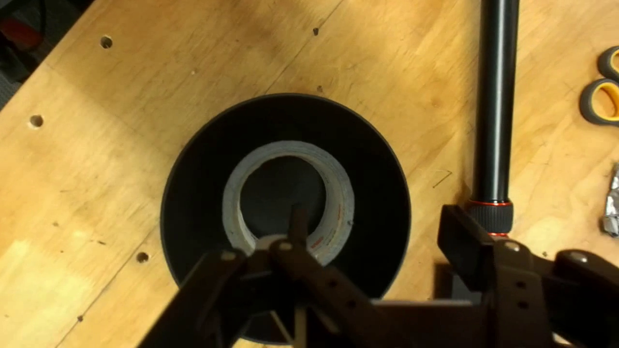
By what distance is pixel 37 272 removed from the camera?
0.284 meters

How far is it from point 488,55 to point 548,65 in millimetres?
91

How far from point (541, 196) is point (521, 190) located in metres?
0.023

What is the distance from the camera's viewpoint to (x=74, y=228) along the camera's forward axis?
285 millimetres

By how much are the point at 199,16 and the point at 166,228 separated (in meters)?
0.171

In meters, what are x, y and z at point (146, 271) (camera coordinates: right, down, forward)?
(-0.137, 0.080, 0.296)

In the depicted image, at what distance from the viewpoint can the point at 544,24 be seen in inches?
12.89

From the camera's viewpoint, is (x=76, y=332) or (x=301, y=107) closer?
(x=301, y=107)

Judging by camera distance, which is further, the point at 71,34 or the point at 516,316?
the point at 71,34

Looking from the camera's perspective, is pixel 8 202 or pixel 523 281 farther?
pixel 8 202

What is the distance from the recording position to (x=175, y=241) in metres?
0.239

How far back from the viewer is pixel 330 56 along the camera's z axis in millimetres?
302

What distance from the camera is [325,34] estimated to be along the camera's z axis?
0.300 metres

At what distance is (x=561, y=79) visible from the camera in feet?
1.098

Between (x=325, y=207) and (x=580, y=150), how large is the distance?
10.15 inches

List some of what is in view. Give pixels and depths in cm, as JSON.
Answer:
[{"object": "grey-white tape roll", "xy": [345, 193], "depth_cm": 25.8}]

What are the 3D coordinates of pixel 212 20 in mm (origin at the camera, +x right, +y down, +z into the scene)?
(-79, -125, 286)

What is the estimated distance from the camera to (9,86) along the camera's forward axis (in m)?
0.404
